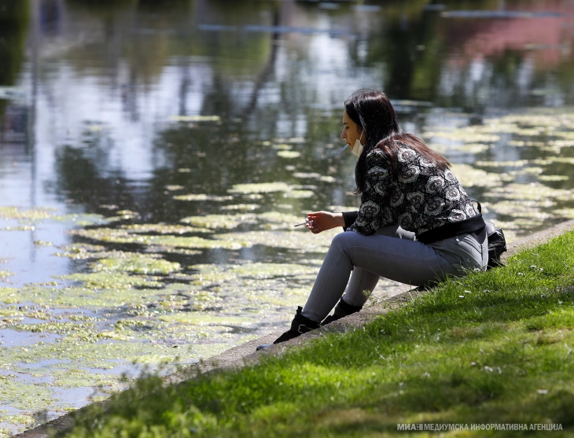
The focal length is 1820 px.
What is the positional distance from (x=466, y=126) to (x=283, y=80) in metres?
9.09

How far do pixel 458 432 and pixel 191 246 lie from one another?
8949 mm

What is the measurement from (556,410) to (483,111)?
77.1 ft

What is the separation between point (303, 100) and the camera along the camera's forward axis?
30234mm

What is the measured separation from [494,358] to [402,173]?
2.06 meters

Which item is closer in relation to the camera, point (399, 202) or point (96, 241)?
point (399, 202)

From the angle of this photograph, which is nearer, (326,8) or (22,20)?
(22,20)

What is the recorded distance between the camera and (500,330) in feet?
25.8

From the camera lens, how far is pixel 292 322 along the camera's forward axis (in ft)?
29.8

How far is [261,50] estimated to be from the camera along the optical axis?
43719mm

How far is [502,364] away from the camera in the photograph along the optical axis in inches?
272

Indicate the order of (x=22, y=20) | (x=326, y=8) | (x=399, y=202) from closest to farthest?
(x=399, y=202) < (x=22, y=20) < (x=326, y=8)

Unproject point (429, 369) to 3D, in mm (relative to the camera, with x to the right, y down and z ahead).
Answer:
(545, 573, 6961)

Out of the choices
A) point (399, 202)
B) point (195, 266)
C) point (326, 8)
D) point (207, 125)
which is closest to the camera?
point (399, 202)

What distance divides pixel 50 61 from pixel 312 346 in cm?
3031

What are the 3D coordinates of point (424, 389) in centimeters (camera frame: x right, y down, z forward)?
(49, 60, 645)

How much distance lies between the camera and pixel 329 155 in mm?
22156

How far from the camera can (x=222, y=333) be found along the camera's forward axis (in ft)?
36.3

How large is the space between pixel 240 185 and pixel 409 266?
32.1 ft

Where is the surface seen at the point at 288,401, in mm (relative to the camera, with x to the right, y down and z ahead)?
(4, 654, 6535)

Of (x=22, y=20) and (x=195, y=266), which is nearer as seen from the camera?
(x=195, y=266)

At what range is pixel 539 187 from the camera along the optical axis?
18969mm

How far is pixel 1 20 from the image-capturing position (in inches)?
2110
